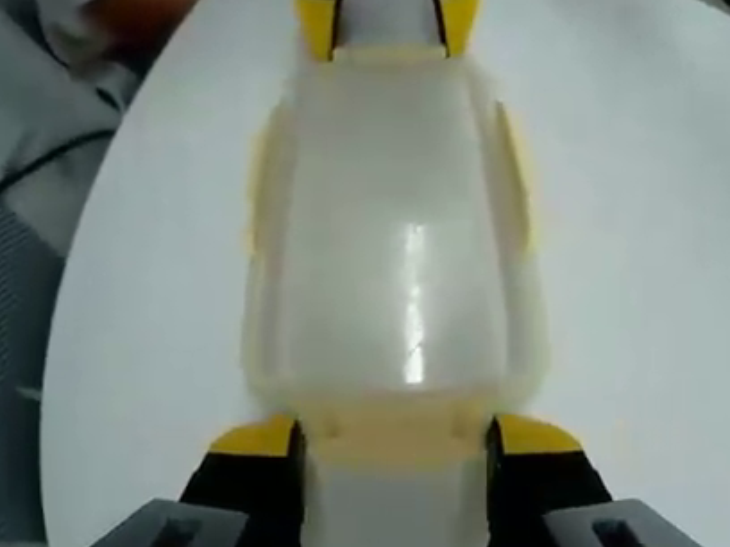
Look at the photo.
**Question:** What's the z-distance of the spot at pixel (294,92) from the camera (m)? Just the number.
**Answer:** 0.175

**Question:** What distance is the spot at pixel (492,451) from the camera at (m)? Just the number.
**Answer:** 0.093

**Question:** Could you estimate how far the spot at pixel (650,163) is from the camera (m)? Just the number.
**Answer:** 0.162

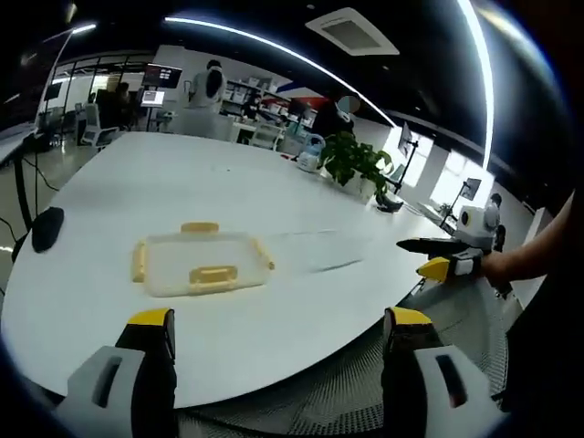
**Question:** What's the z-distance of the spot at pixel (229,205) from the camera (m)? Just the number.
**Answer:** 0.416

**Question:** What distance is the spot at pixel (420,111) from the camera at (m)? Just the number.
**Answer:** 3.920

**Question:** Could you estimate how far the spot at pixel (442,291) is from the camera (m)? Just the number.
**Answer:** 0.252

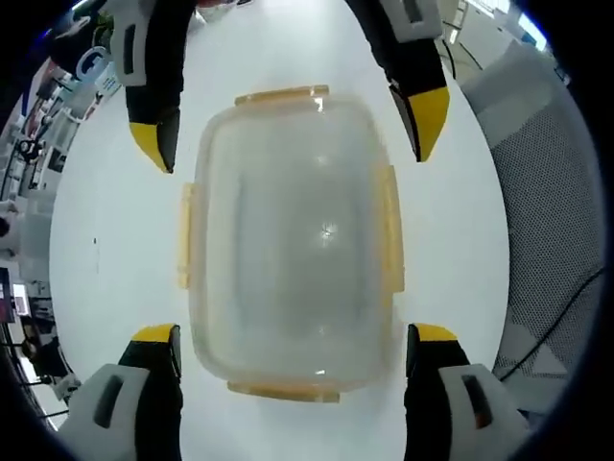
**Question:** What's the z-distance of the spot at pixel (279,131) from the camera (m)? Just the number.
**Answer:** 0.184

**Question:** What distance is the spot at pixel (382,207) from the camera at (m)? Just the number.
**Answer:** 0.162

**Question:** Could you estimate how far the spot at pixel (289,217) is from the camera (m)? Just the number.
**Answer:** 0.170

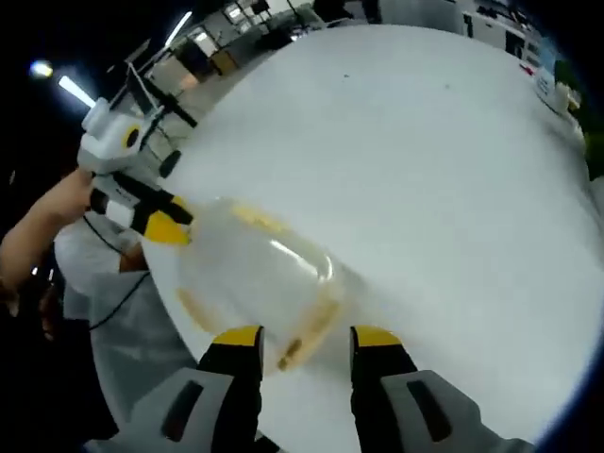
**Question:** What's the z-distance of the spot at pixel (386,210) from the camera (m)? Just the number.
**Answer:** 0.202

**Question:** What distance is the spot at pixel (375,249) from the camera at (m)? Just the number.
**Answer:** 0.194

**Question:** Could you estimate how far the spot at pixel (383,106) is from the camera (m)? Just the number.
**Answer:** 0.256

